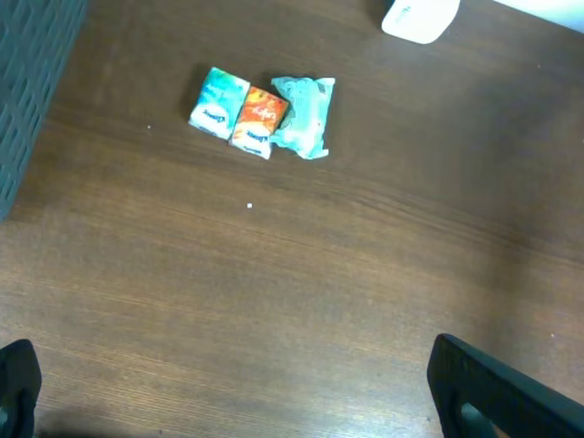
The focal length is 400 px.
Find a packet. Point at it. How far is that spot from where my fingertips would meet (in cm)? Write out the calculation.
Where the fingertips would meet: pixel (233, 359), depth: about 9.5 cm
Packet: pixel (264, 108), depth: about 46.8 cm
Ahead = object depth - fingertip depth = 46.8 - 9.5 = 37.3 cm
Right of the fingertips: about 3.3 cm
Down from the fingertips: about -16.5 cm
Distance = sqrt(ahead^2 + right^2 + down^2) = sqrt(37.3^2 + 3.3^2 + (-16.5)^2) = 40.9 cm
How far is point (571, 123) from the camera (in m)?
0.614
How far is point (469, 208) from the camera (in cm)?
53.8
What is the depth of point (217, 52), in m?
0.513
